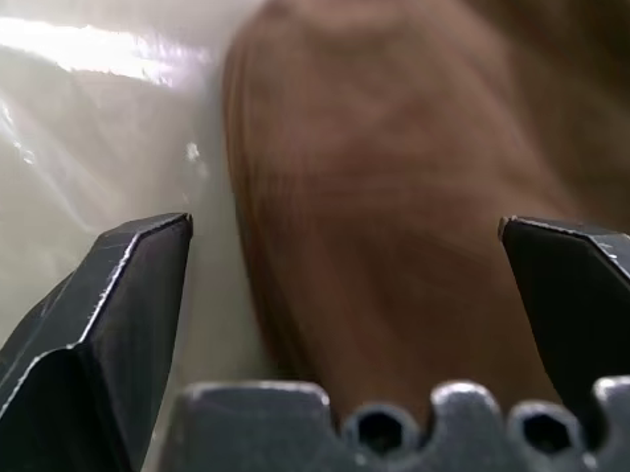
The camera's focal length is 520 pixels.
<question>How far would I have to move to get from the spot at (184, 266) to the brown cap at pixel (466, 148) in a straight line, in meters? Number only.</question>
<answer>0.080</answer>
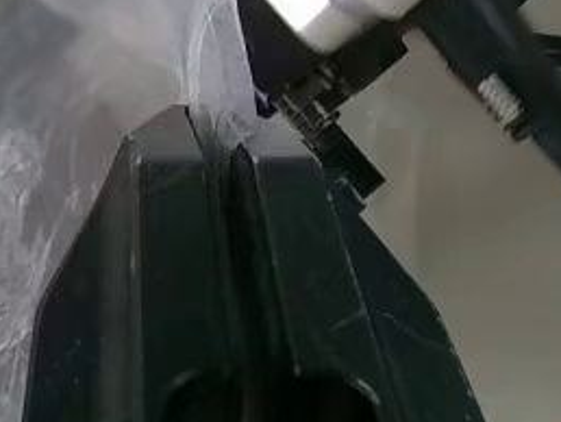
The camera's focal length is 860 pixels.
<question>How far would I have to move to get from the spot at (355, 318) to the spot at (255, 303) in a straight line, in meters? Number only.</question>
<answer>0.008</answer>
